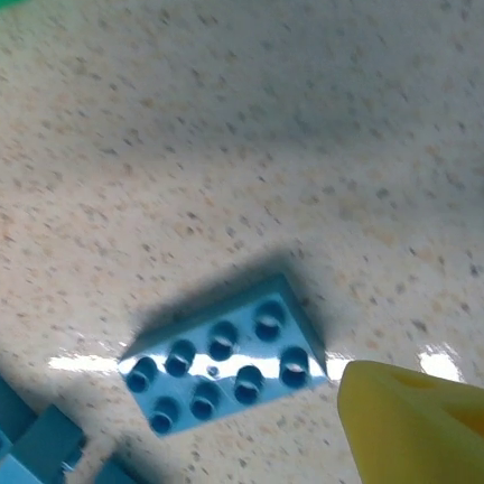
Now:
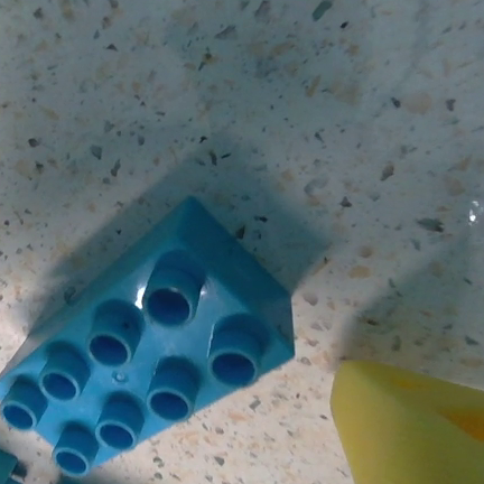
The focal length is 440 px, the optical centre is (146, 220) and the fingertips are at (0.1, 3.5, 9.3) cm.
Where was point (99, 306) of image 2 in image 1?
[216, 323]
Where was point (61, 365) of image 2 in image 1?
[180, 355]
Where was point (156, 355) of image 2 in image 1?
[242, 362]
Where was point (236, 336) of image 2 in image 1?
[298, 360]
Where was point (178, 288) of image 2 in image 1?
[272, 322]
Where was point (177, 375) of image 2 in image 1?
[254, 377]
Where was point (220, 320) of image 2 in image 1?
[287, 350]
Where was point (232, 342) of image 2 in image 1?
[296, 362]
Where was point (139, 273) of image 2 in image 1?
[246, 309]
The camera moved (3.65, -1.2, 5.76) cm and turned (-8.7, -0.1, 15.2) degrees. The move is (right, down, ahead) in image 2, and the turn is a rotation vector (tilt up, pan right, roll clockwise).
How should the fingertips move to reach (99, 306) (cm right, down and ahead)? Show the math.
In image 1: (216, 323)
Lens distortion: small
Without the rotation = (216, 323) rotated by (8.7, 0.1, -15.2) degrees = (231, 234)
Shift in x = 231 - 99 = 132 px
Pixels from centre = 231 - 146 = 85 px
Depth = (focal length * move right - pixels from centre * move ahead) / shift = (440 * 3.65 - 85 * 5.76) / 132 = (1606 - 489.6) / 132 = 1116.4 / 132 = 8.5 cm
Right of the camera = (x - centre x) * depth / focal length = (99 - 146) * 8.5 / 440 = -0.9 cm
Down from the camera = (y - centre y) * depth / focal length = (306 - 220) * 8.5 / 440 = 1.7 cm
Offset = (right, down, depth) - fingertips = (-0.9, 1.7, 8.5) - (0.1, 3.5, 9.3) = (-1.0, -1.8, -0.8) cm
Is that point where the fingertips would close? no
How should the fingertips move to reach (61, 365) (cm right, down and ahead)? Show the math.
In image 1: (180, 355)
Lens distortion: small
Without the rotation = (180, 355) rotated by (8.7, 0.1, -15.2) degrees = (204, 272)
Shift in x = 204 - 61 = 143 px
Pixels from centre = 204 - 146 = 58 px
Depth = (focal length * move right - pixels from centre * move ahead) / shift = (440 * 3.65 - 58 * 5.76) / 143 = (1606 - 334.08) / 143 = 1271.92 / 143 = 8.9 cm
Right of the camera = (x - centre x) * depth / focal length = (61 - 146) * 8.9 / 440 = -1.7 cm
Down from the camera = (y - centre y) * depth / focal length = (365 - 220) * 8.9 / 440 = 2.9 cm
Offset = (right, down, depth) - fingertips = (-1.7, 2.9, 8.9) - (0.1, 3.5, 9.3) = (-1.8, -0.6, -0.4) cm
Is that point where the fingertips would close? yes
